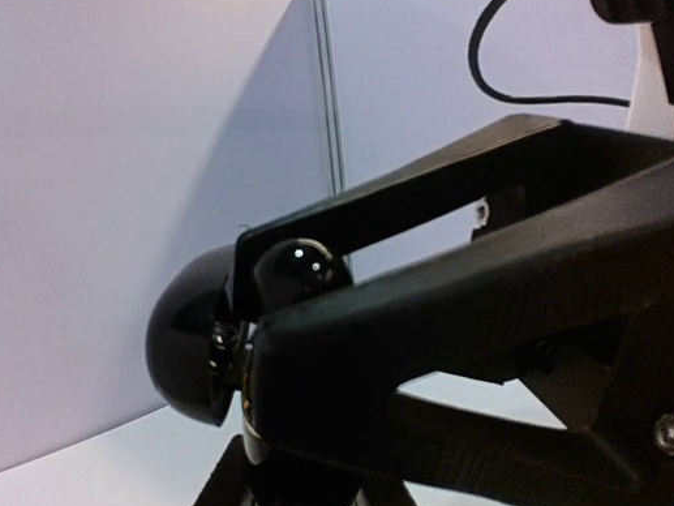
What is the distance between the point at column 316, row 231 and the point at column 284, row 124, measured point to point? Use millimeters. 906 millimeters
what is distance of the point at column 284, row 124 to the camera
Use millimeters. 939 millimeters
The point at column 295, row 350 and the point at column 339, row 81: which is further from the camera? the point at column 339, row 81
